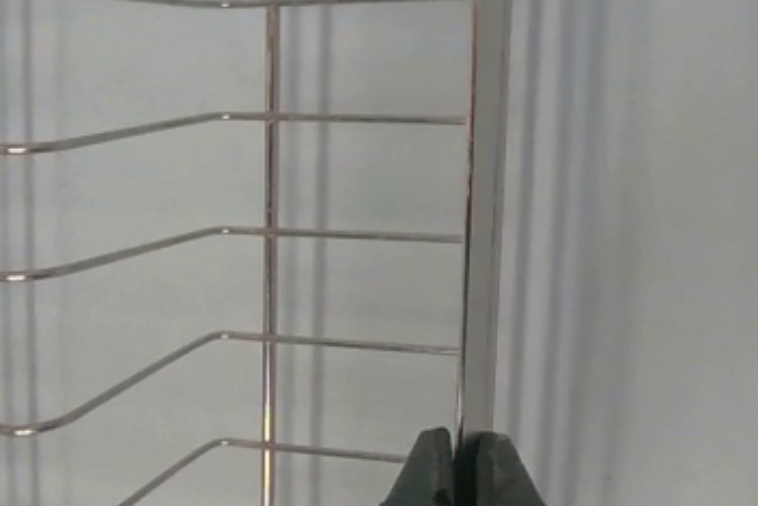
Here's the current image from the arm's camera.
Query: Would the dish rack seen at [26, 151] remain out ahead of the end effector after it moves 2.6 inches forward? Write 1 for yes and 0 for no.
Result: 1
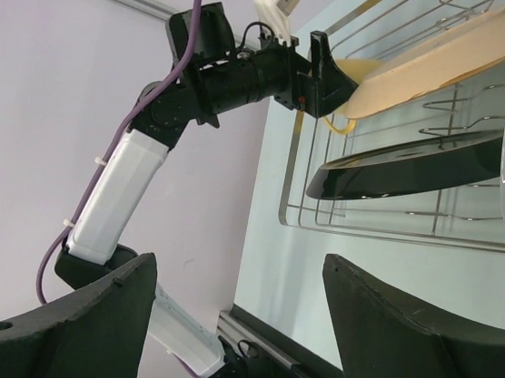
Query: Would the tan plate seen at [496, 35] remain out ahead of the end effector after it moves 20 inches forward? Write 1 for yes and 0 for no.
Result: 0
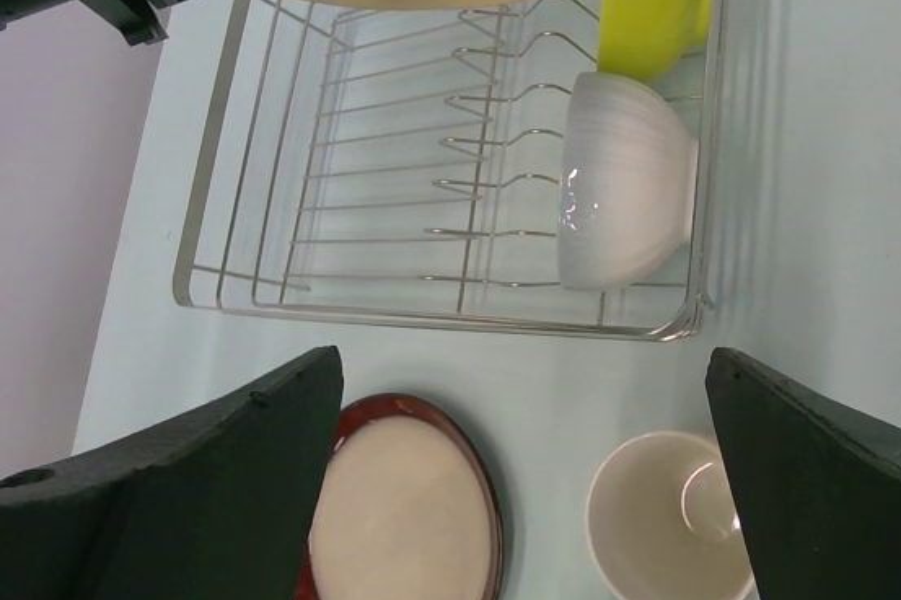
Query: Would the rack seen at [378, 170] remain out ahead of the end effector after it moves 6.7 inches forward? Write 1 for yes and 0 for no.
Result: 1
